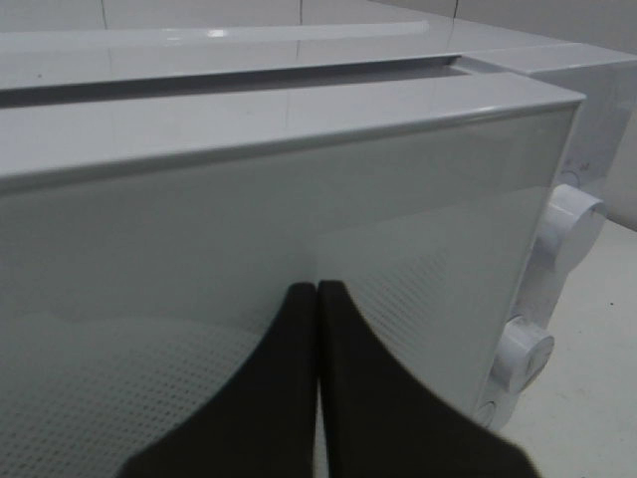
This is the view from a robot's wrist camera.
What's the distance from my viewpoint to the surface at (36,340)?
approx. 9.0 cm
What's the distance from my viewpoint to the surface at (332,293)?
approx. 11.0 cm
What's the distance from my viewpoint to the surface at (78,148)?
approx. 8.6 cm
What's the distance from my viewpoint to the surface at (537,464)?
approx. 5.2 cm
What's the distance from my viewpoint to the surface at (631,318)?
approx. 46.4 cm
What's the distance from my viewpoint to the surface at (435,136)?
approx. 12.5 cm
